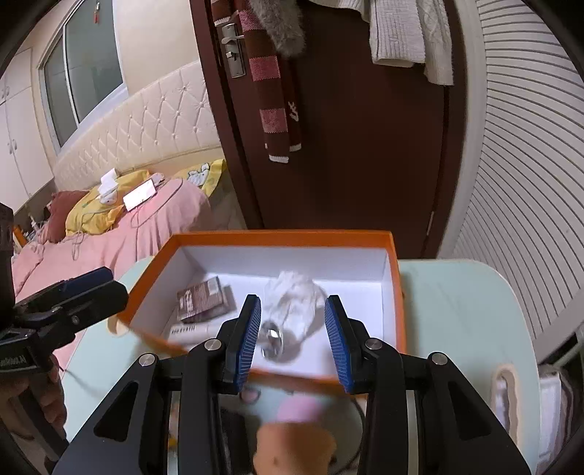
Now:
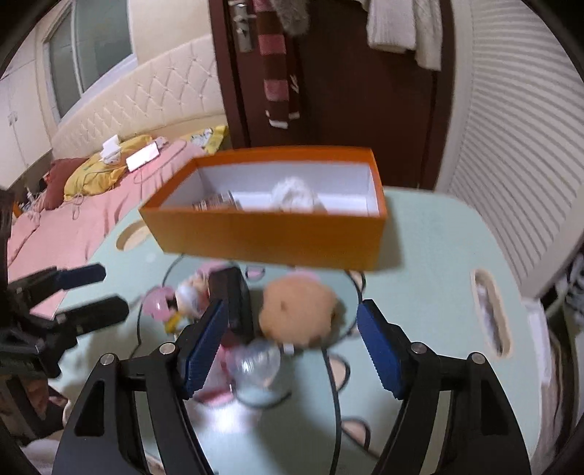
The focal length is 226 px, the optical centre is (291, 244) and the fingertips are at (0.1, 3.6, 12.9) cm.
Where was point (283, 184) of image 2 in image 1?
[279, 280]
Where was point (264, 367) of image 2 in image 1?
out of view
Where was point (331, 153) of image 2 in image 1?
[340, 237]
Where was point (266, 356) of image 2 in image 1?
out of view
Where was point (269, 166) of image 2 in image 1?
[265, 250]
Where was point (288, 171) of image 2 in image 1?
[288, 257]
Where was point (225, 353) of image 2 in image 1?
out of view
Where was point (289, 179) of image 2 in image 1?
[286, 275]
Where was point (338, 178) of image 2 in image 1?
[349, 263]
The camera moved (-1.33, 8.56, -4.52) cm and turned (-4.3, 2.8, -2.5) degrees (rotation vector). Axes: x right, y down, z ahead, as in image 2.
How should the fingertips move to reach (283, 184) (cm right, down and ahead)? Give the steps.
Match in image 1: (279, 280)
Lens distortion: small
Corrected for the turn = (279, 280) rotated by (4.3, -2.8, 2.5) degrees = (267, 262)
Parallax in y = 262 − 184 = 78 px
Pixels from centre = 262 − 244 = 18 px
Depth = (focal length × move down − pixels from centre × move ahead) ÷ parallax = (226 × 8.56 − 18 × (-4.52)) ÷ 78 = (1934.56 − (-81.36)) ÷ 78 = 2015.92 ÷ 78 = 25.8 cm
Right of the camera ≈ -0.9 cm
Down from the camera ≈ -7.0 cm
Offset = (right, down, depth) − fingertips = (-0.9, -7.0, 25.8) − (0.1, 3.6, 12.9) = (-1.0, -10.6, 12.9) cm
Would the fingertips close on that exact spot? no
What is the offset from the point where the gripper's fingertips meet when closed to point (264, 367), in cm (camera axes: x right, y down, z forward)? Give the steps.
Match in image 1: out of view, so can't triangulate
Depth ≈ 13.8 cm
Right of the camera ≈ -1.9 cm
Down from the camera ≈ 8.4 cm
Offset = (right, down, depth) − fingertips = (-1.9, 8.4, 13.8) − (0.1, 3.6, 12.9) = (-2.0, 4.8, 0.9) cm
Would the fingertips close on that exact spot? no
